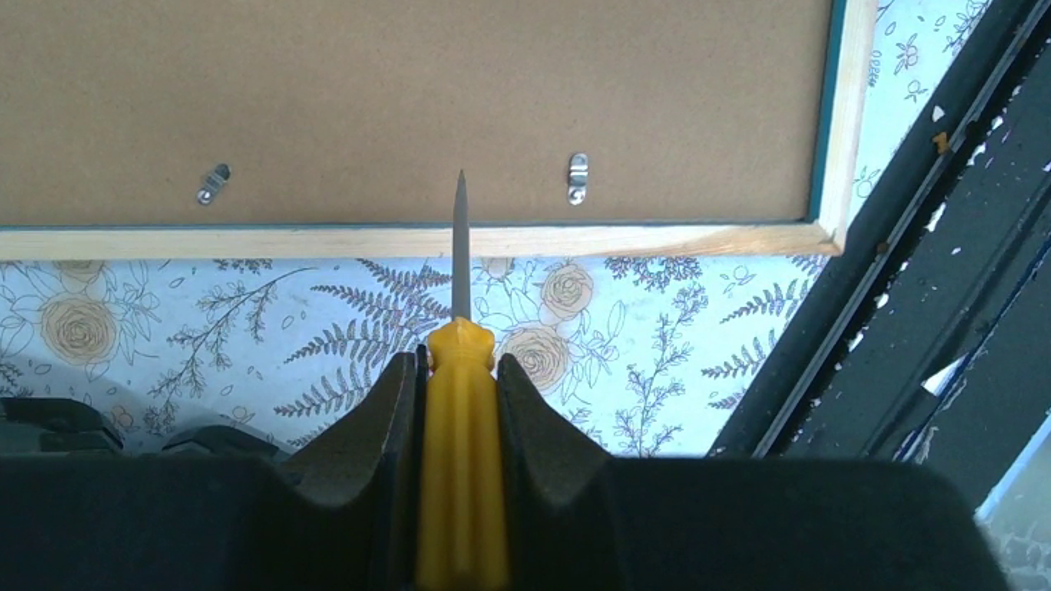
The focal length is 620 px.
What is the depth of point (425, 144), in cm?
28.9
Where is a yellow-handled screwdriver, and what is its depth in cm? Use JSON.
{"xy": [460, 577], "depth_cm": 8.3}
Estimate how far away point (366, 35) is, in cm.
27.7
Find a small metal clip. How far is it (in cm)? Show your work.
Position in the image: (220, 174)
Endpoints: (198, 202), (227, 165)
Size in the image = √((227 − 198)² + (202 − 165)²) = 47 px
True size ≈ 2.3 cm
Depth = focal length × true size / size in the image = 620 × 2.3 / 47 = 30.3 cm
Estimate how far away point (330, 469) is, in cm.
7.7
